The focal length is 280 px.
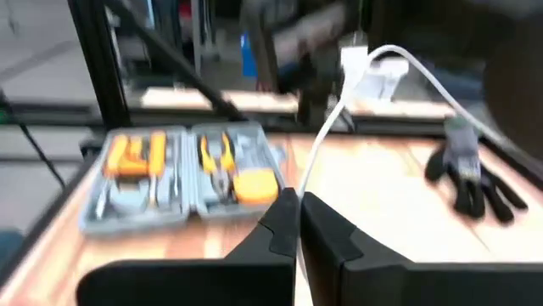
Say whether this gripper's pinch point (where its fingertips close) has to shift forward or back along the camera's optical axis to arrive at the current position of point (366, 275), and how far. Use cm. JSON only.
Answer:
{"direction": "back", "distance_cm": 6.1}

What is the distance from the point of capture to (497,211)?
38.9cm

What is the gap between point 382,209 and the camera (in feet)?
1.260

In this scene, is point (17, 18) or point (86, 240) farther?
point (17, 18)

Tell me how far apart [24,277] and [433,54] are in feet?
1.268

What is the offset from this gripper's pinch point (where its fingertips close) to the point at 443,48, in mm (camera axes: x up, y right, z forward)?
(67, 67, 15)

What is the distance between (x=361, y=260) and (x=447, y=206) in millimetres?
421

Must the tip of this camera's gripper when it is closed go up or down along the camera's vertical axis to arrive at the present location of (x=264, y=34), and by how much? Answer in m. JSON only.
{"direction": "up", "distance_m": 0.070}

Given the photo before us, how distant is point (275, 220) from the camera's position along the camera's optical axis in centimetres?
7.7

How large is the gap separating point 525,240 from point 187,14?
250.4 cm

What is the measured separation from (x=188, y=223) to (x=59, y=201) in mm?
172

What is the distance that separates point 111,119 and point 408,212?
1.637 feet

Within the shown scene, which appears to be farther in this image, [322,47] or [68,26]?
[68,26]

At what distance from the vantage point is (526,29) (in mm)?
101

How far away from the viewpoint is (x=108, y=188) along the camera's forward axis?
0.348 meters

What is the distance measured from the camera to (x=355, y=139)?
0.533 metres

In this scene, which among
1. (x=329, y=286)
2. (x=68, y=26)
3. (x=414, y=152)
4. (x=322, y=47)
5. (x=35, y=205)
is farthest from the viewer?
(x=68, y=26)

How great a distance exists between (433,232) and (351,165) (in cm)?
15.6

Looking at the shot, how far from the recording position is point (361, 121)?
1.857ft

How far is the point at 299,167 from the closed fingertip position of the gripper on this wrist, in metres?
0.338

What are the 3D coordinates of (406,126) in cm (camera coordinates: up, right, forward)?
(5.8, 27.7, 56.5)

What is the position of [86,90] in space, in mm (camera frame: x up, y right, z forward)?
(516, -1500, 2197)

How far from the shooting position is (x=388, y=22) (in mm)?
132

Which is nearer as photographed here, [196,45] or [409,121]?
[409,121]

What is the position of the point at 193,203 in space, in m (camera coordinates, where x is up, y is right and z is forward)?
(-0.059, -0.097, 0.333)

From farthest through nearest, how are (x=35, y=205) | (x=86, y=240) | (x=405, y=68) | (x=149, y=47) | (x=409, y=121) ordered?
(x=405, y=68) → (x=35, y=205) → (x=409, y=121) → (x=149, y=47) → (x=86, y=240)

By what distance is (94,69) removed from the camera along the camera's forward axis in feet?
1.384
